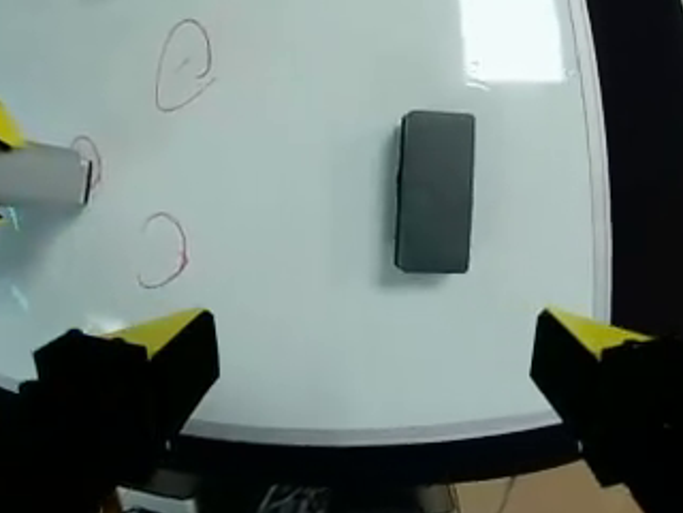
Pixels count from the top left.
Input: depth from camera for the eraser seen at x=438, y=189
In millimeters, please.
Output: 292 millimeters
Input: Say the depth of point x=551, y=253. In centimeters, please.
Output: 32.9 centimeters
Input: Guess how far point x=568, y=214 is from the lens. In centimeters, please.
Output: 32.4 centimeters
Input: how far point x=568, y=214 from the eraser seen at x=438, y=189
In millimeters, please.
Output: 121 millimeters
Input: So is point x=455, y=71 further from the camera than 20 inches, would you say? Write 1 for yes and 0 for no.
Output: 0
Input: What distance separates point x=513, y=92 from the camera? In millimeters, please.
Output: 315 millimeters
